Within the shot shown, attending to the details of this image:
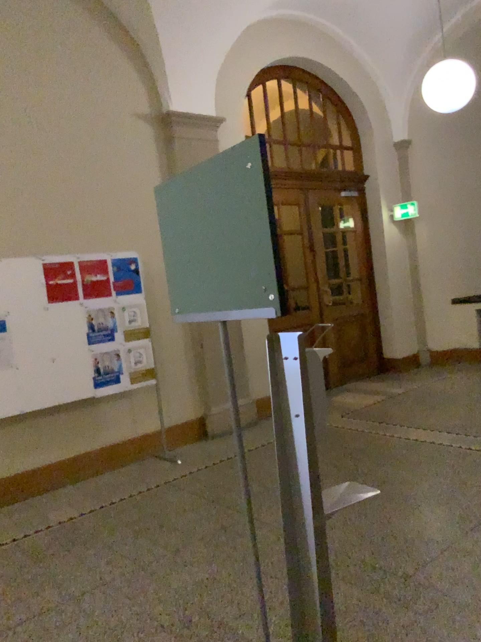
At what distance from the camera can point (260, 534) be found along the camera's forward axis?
3078mm

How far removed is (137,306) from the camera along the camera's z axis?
16.1ft

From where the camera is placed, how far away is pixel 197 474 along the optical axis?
14.4ft

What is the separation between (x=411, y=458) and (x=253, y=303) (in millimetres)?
3341

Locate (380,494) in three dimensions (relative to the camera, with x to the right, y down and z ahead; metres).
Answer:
(0.94, 1.19, 3.55)

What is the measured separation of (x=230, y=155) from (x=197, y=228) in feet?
0.71

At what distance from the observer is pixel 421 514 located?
3.21 metres

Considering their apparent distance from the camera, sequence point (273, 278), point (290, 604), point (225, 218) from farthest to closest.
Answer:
point (290, 604) > point (225, 218) > point (273, 278)

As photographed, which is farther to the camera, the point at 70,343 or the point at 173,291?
the point at 70,343

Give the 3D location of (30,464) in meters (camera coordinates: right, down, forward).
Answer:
(-1.74, 1.25, 4.47)

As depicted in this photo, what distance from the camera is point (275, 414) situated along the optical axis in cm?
162

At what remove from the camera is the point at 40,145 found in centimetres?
466

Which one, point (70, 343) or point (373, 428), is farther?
point (373, 428)

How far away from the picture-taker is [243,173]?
122 centimetres

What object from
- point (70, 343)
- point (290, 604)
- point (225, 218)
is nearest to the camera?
point (225, 218)

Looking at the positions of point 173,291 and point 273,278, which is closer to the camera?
point 273,278

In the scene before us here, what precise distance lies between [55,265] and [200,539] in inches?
96.5

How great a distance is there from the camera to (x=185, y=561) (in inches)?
118

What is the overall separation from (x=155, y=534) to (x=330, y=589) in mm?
1740

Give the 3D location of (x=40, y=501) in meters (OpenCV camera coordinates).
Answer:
(-1.55, 1.46, 4.18)

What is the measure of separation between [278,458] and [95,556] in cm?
209

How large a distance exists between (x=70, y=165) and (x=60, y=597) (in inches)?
141

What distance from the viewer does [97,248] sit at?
489 centimetres
